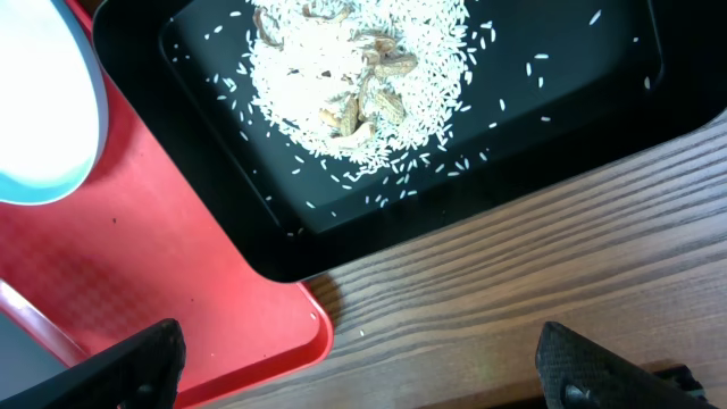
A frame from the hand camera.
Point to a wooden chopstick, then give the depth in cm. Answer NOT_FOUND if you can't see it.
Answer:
NOT_FOUND
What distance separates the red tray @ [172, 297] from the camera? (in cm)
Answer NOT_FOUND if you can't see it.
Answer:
32.4 cm
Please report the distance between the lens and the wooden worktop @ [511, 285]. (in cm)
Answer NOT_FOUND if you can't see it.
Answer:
26.4 cm
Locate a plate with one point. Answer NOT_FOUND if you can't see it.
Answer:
[40, 103]
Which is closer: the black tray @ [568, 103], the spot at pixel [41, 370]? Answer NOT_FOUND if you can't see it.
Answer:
the black tray @ [568, 103]
